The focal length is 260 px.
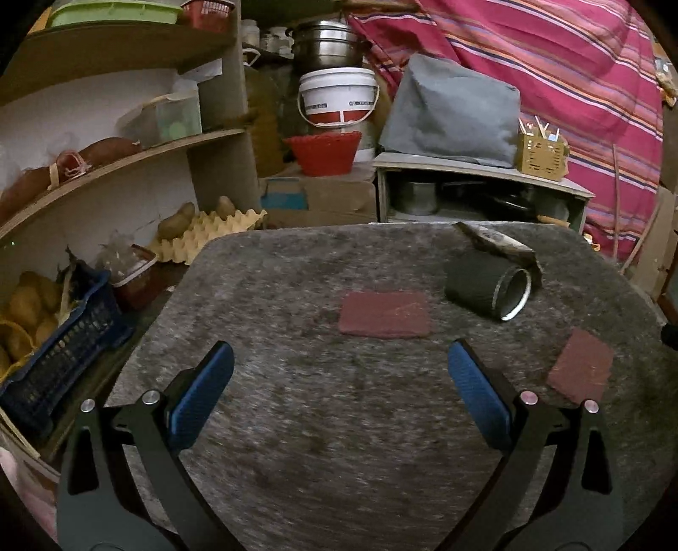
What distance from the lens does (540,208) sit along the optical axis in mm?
731

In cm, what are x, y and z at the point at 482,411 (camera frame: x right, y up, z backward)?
(5.0, -5.0, -7.2)

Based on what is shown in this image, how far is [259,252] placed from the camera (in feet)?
1.25

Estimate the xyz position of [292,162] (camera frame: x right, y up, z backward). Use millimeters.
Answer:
(-191, 441, -1002)

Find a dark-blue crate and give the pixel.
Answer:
(55, 373)

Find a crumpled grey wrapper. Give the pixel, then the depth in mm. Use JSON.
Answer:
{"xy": [496, 242], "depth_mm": 246}

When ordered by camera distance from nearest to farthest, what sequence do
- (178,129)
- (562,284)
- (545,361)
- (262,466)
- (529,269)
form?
(262,466)
(545,361)
(529,269)
(562,284)
(178,129)

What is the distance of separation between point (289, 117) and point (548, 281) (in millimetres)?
1013

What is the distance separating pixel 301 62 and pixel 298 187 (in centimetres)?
54.8

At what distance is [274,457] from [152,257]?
477 millimetres

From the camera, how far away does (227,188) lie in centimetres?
74.4

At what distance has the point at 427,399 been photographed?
176 mm

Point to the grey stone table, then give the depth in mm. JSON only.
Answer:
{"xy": [339, 424], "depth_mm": 166}

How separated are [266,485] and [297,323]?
0.16 m

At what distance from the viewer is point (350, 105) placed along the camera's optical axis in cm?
79.5

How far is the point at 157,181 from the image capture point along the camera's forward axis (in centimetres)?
62.4

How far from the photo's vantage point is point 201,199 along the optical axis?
797 mm

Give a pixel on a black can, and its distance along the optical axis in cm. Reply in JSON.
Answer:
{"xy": [487, 289], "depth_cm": 22.2}

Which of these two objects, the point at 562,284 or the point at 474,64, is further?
the point at 474,64

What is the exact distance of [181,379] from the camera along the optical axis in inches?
2.94

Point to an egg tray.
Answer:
(207, 234)

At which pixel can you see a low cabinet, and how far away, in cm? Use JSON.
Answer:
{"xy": [479, 185], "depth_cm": 81.5}

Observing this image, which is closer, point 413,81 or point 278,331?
point 278,331
